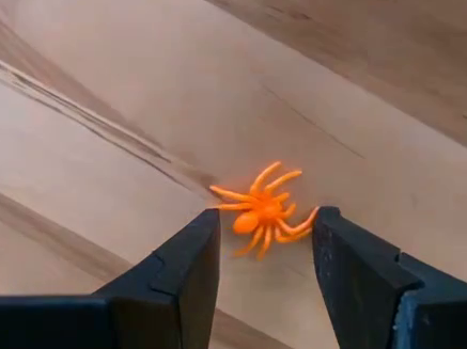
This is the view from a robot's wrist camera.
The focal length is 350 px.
Depth estimate for the orange spider located at (261, 208), please. Measure in meters. -> approximately 0.105m
What horizontal-and-vertical displacement aligns the gripper with the orange spider located at (261, 208) in meters? -> 0.003m to the left, 0.006m up
